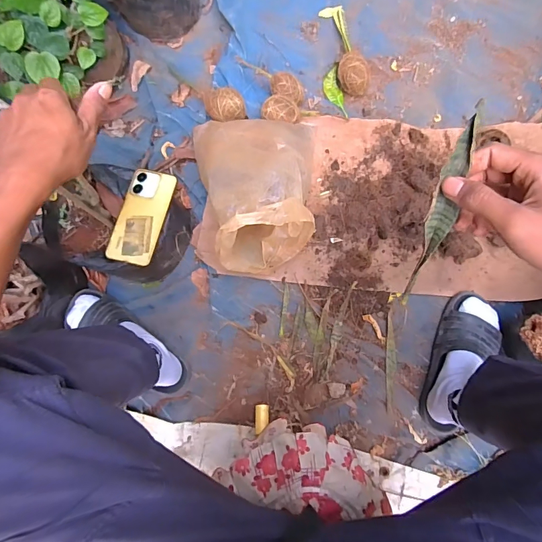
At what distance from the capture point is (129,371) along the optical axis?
0.535 meters

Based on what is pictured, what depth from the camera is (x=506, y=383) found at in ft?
1.722

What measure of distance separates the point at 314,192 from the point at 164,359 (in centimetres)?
44.3

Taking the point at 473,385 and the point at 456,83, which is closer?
the point at 473,385

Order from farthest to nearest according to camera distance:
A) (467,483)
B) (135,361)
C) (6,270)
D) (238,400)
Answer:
(238,400), (135,361), (467,483), (6,270)

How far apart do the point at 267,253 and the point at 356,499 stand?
42.3cm

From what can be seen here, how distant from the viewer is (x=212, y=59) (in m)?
0.849

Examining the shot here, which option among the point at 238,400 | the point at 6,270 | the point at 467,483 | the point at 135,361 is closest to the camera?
the point at 6,270

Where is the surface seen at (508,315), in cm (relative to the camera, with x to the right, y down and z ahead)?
(46.4, 8.7, 73.8)

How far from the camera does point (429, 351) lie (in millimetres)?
749

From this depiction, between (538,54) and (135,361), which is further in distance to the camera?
(538,54)

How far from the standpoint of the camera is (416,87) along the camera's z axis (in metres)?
0.847

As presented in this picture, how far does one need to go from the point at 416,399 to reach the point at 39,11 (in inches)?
40.03

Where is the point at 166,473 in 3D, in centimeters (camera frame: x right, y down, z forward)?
(-9.9, 19.3, 37.6)

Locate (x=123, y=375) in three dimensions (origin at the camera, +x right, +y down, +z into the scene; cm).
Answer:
(-19.0, 13.4, 50.7)

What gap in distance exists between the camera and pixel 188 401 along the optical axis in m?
0.756

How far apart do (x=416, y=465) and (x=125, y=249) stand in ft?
2.141

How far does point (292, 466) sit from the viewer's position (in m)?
0.548

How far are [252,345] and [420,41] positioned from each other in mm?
783

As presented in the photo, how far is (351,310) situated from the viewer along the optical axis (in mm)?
780

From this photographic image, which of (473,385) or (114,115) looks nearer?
(473,385)

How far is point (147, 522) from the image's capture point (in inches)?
13.84

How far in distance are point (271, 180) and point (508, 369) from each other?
44.4 centimetres
